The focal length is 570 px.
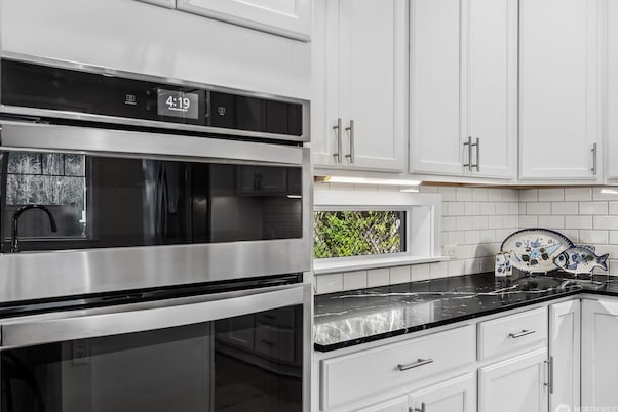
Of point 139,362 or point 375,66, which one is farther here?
point 375,66

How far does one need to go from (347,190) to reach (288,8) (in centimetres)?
114

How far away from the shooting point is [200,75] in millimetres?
1234

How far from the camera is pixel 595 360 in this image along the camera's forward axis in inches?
102

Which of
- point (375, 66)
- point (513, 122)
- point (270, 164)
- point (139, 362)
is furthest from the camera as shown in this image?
point (513, 122)

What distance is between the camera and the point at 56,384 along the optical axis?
1028mm

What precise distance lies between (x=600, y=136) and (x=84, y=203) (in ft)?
8.51

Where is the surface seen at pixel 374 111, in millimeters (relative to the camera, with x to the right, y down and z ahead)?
(247, -360, 2152)

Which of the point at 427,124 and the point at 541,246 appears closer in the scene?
the point at 427,124

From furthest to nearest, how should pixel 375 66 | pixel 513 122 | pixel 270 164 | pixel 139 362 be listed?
pixel 513 122 > pixel 375 66 > pixel 270 164 > pixel 139 362

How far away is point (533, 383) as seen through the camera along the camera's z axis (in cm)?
237

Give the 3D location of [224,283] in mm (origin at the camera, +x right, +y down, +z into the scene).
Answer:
(-193, 176, 1284)

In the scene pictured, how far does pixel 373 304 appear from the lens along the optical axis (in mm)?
2224

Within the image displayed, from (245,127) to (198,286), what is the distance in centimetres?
38

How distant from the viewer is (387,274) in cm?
268

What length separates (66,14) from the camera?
106 cm

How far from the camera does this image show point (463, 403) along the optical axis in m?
2.03

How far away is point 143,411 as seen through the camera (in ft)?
3.75

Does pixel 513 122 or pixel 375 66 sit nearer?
pixel 375 66

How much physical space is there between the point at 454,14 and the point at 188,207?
5.82 feet

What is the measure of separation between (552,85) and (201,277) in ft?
7.56

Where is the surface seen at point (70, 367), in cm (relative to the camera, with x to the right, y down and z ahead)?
(-44, 30, 105)

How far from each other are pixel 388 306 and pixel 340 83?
0.87 meters
